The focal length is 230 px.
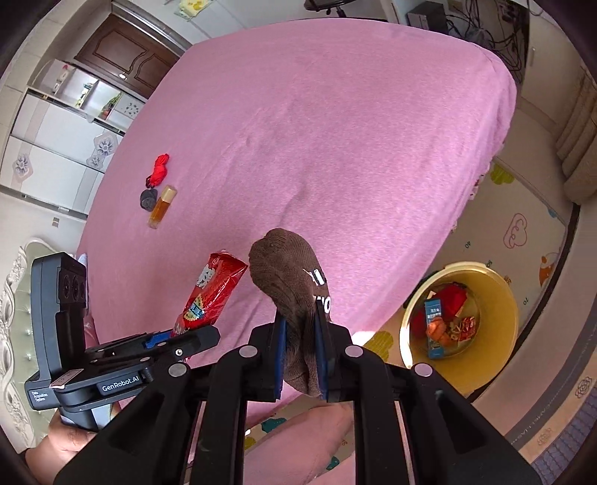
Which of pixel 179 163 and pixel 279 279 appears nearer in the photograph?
pixel 279 279

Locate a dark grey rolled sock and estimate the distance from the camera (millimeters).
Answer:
(147, 199), 522 millimeters

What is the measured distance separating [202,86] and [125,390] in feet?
2.86

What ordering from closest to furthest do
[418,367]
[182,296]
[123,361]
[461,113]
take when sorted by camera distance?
[418,367] < [123,361] < [461,113] < [182,296]

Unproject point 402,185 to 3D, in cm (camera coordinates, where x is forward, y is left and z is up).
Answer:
(24.4, -12.4, 7.6)

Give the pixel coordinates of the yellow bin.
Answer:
[511, 317]

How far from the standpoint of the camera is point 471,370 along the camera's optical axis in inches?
15.03

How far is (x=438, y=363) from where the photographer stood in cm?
50.7

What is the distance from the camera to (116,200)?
832 mm

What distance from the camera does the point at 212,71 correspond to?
613 millimetres

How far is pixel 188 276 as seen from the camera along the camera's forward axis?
0.41 metres

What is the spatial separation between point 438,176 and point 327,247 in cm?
16.8

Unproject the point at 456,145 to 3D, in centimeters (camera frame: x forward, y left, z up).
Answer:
(22.1, -20.5, 13.6)

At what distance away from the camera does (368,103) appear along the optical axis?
0.890ft

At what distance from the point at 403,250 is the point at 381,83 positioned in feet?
0.85

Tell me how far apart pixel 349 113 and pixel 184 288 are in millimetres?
422

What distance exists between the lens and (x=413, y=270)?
34.7cm

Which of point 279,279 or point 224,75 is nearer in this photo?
point 279,279

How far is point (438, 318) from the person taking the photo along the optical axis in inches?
20.55
